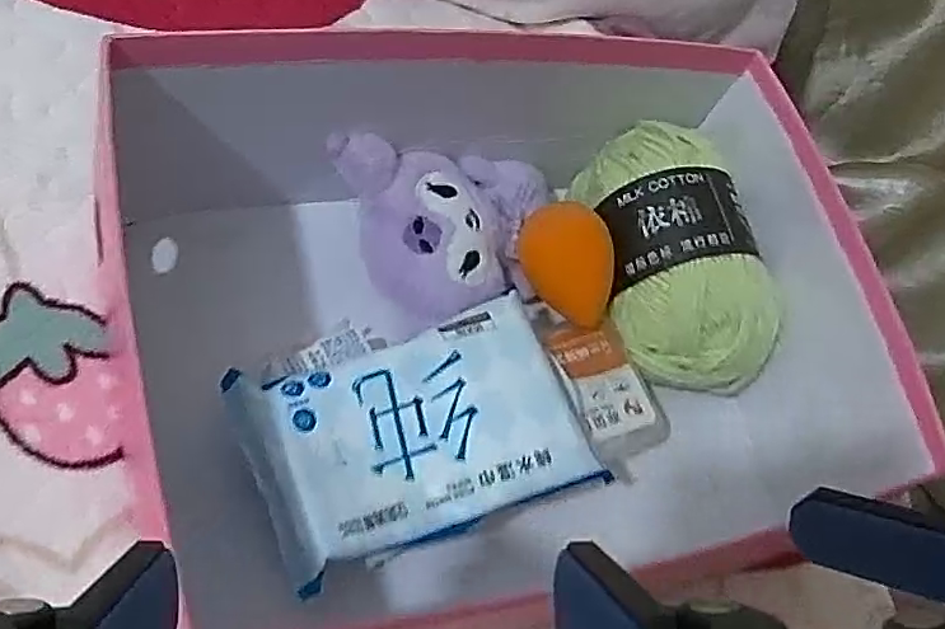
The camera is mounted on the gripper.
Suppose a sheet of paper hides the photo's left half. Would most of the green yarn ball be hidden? no
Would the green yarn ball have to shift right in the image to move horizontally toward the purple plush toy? no
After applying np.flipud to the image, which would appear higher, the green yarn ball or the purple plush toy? the green yarn ball
